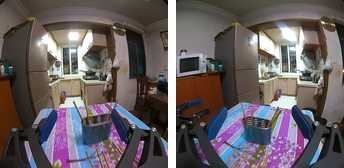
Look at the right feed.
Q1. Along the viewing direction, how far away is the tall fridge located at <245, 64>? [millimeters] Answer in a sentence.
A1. The camera is separated from the tall fridge located at <245, 64> by 1115 millimeters.

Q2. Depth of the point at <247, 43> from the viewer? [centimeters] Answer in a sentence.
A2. From where the picture was taken, the point at <247, 43> is about 111.0 centimeters away.

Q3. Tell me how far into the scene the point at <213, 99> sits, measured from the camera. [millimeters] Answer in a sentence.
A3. The point at <213, 99> lies at roughly 946 millimeters from the camera.

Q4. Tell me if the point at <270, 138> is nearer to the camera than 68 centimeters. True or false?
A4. True.

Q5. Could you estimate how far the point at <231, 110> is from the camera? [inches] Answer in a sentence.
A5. The point at <231, 110> has a depth from the camera of 28.2 inches.

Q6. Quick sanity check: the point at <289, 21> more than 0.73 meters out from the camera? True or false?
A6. True.

